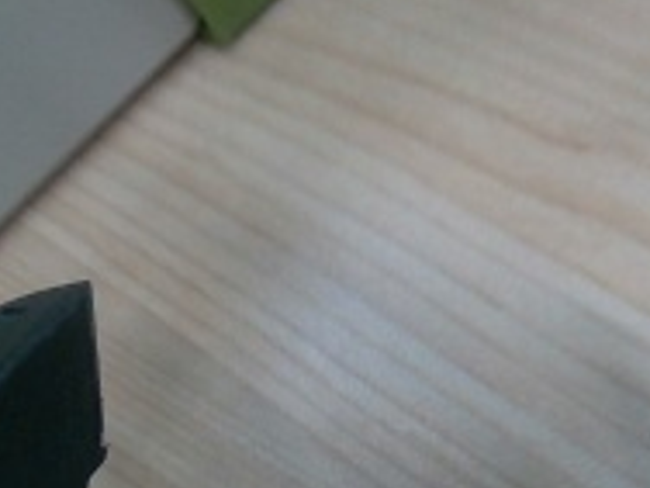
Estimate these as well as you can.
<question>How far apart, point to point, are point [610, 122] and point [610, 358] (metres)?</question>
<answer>Approximately 0.056 metres</answer>
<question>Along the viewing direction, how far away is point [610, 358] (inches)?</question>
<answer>Approximately 5.1 inches</answer>
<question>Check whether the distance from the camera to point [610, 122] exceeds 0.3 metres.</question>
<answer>No</answer>
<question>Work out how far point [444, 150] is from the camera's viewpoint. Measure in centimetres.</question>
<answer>Approximately 15.6 centimetres</answer>
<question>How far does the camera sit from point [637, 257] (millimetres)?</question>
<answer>Approximately 141 millimetres</answer>
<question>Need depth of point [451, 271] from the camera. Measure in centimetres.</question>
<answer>Approximately 13.9 centimetres</answer>
